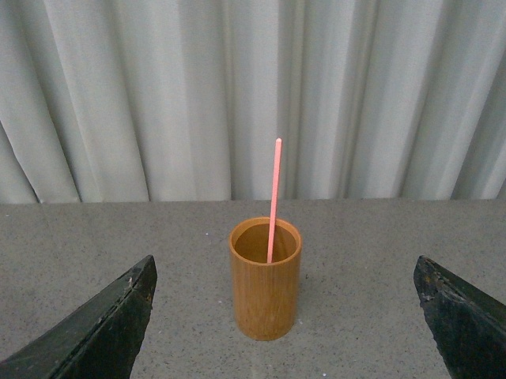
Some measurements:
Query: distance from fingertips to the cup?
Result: 23.8 centimeters
